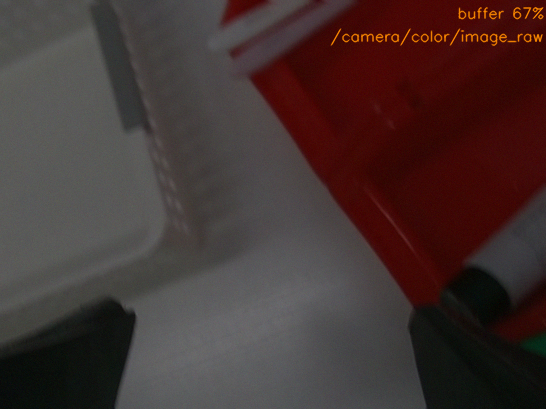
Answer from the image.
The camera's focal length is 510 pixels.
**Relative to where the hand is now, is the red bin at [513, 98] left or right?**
Right, judging by the image.

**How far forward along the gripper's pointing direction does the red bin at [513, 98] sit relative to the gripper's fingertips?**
0.172 m more.

